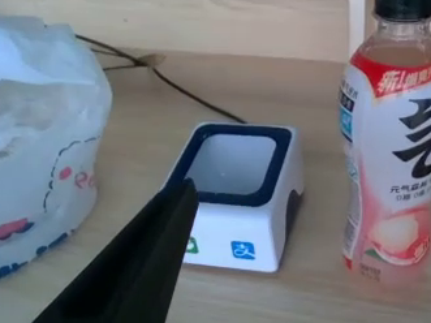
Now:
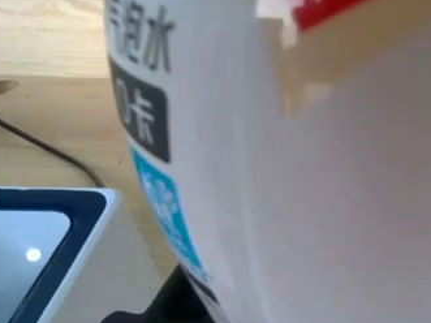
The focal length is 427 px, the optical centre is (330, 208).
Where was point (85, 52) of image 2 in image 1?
[213, 35]
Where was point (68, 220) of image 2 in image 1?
[274, 142]
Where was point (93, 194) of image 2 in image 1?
[283, 129]
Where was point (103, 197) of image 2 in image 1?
[289, 131]
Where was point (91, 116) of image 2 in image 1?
[226, 83]
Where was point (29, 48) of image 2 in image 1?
[173, 31]
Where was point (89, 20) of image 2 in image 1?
[221, 13]
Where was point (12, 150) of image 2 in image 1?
[181, 106]
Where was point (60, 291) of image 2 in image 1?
[281, 171]
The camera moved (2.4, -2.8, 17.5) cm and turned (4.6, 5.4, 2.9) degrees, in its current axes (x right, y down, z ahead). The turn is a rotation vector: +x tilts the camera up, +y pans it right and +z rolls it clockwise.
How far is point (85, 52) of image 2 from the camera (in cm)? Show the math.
Same point in image 1: (213, 35)
Lens distortion: small
Without the rotation = (213, 35) rotated by (-4.6, -5.4, -2.9) degrees = (165, 76)
Parallax in x = 165 − 85 = 80 px
Pixels from centre = 165 − 330 = -165 px
Depth = (focal length × move right − pixels from centre × move ahead) / parallax = (427 × 2.4 − (-165) × 17.5) / 80 = (1024.8 − (-2887.5)) / 80 = 3912.3 / 80 = 48.9 cm
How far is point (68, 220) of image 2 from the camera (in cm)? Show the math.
Same point in image 1: (274, 142)
Lens distortion: small
Without the rotation = (274, 142) rotated by (-4.6, -5.4, -2.9) degrees = (231, 180)
Parallax in x = 231 − 68 = 163 px
Pixels from centre = 231 − 330 = -99 px
Depth = (focal length × move right − pixels from centre × move ahead) / parallax = (427 × 2.4 − (-99) × 17.5) / 163 = (1024.8 − (-1732.5)) / 163 = 2757.3 / 163 = 16.9 cm
